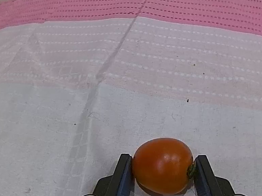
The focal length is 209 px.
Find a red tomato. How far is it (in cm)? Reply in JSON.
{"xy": [162, 165], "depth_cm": 10.3}
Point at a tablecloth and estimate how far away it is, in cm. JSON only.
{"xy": [197, 80], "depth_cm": 17.8}
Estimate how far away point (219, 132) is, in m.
0.144
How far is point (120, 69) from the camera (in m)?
0.185
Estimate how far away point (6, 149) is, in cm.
12.9
